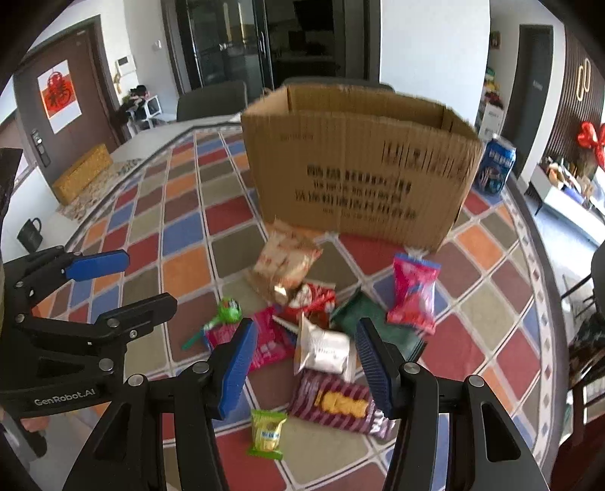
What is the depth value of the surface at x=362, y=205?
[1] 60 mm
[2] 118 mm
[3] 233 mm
[3]
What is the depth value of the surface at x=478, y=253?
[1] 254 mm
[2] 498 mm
[1]
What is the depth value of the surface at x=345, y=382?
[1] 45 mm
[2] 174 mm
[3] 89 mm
[2]
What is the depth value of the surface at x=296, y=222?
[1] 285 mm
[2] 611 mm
[1]
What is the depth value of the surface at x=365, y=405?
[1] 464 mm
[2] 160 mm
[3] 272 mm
[2]
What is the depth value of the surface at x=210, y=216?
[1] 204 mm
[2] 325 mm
[2]
